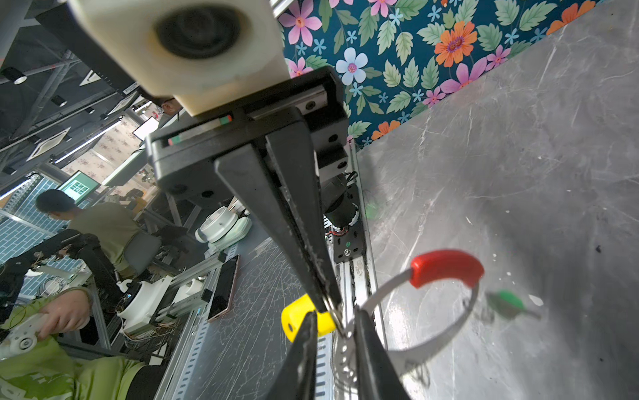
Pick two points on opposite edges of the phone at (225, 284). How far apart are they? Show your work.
Real size ≈ 15.7 cm
Opposite edges: (217, 317), (232, 258)
Size in pixels = sqrt((232 - 217)^2 + (317 - 258)^2) = 61 px
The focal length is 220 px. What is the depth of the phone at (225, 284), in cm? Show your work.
Distance = focal length * real size / size in pixels = 220 * 15.7 / 61 = 56.6 cm
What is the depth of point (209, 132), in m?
0.105
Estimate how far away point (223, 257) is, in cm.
72.6
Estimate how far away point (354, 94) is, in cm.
66.6
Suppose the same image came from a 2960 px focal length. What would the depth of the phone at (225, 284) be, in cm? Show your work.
Distance = focal length * real size / size in pixels = 2960 * 15.7 / 61 = 761.8 cm
